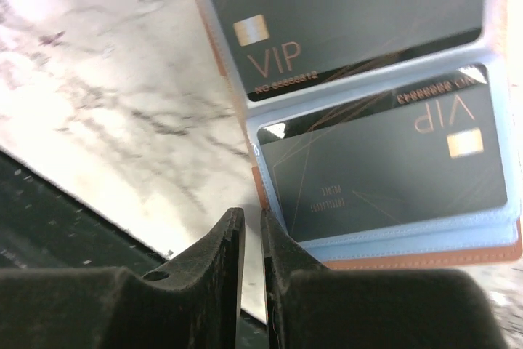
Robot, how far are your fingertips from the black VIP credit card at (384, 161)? From the fingertips, the distance to the black VIP credit card at (384, 161) comes to 6.4 centimetres.
